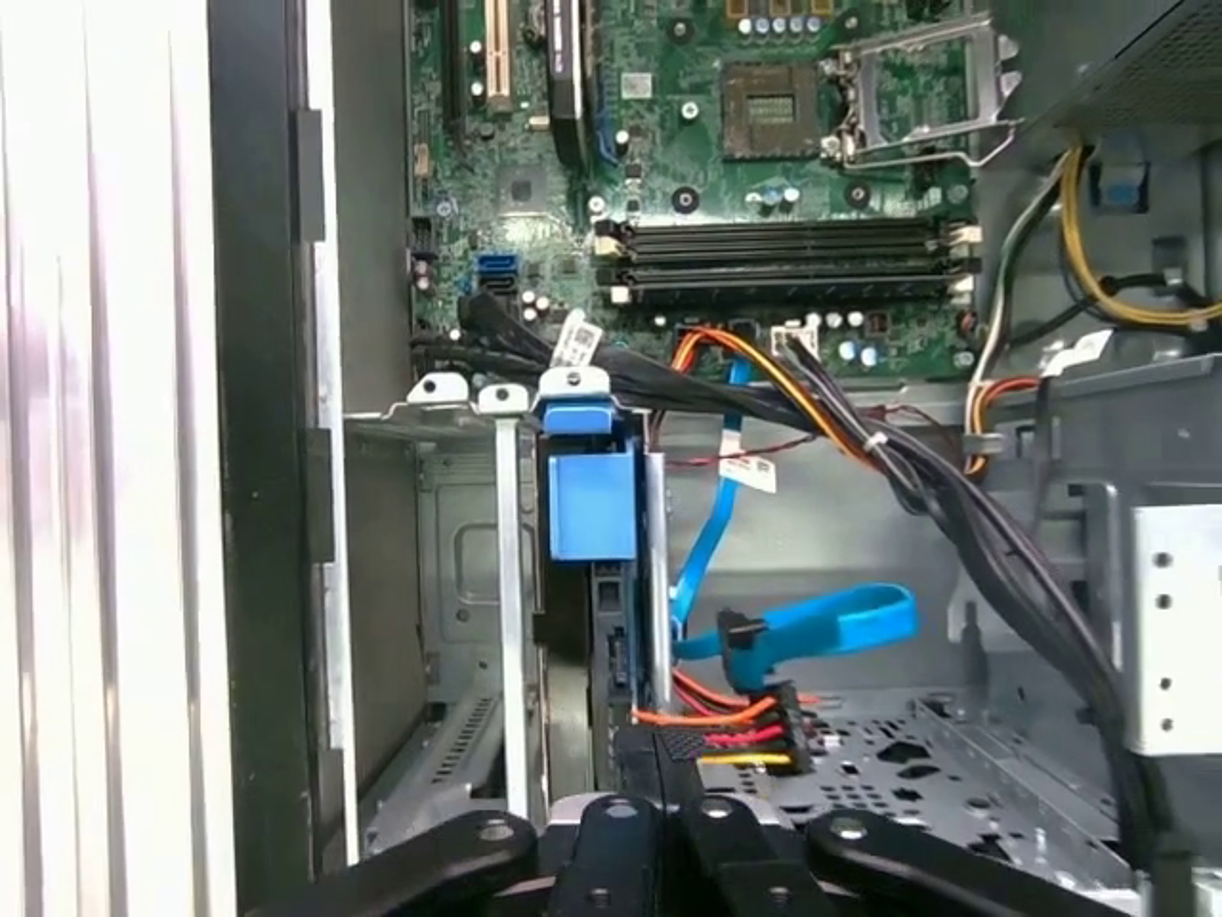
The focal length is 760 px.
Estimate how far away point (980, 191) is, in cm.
33.6
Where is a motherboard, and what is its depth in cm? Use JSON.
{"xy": [634, 163], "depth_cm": 32.9}
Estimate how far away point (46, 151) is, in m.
0.35
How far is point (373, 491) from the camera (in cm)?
27.5
